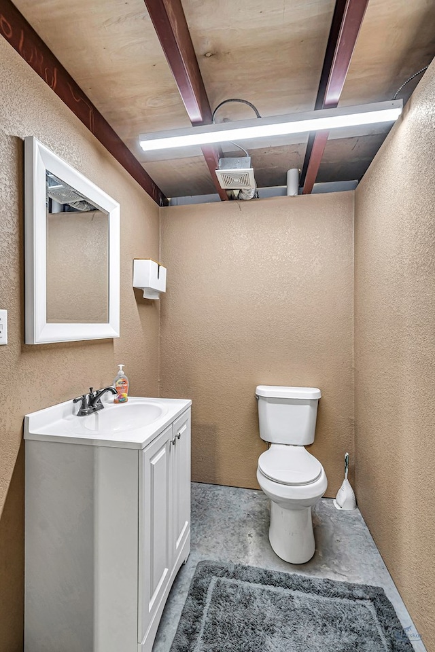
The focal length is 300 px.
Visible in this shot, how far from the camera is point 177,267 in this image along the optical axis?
101 inches

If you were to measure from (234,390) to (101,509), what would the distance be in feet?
4.70

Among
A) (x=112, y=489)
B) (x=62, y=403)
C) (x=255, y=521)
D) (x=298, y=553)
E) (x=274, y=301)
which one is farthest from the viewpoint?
(x=274, y=301)

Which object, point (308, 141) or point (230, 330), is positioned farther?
point (230, 330)

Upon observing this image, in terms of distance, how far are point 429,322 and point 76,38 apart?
1908 mm

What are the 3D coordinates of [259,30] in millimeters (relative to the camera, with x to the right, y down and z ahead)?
(178, -1258, 1296)

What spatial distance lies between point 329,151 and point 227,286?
3.86 ft

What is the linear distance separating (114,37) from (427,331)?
1.81 meters

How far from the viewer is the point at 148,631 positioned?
1.18 meters

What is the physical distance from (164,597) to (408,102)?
8.18 ft

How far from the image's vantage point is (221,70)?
4.89ft

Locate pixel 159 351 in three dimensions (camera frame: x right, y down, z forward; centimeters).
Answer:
(-49, 22, 259)

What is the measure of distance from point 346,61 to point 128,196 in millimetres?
1414

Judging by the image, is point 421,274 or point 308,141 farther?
point 308,141

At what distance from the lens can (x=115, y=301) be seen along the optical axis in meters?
1.84

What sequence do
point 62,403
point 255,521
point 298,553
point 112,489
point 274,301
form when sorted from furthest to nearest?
point 274,301, point 255,521, point 298,553, point 62,403, point 112,489

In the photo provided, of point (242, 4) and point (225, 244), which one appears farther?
point (225, 244)

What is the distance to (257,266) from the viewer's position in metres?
2.42

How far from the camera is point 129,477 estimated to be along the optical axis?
1130 millimetres

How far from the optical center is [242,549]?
69.7 inches

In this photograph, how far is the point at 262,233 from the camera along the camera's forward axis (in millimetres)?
2412

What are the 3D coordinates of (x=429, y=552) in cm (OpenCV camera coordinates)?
(82, 88, 119)

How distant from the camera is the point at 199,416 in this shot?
8.26 feet
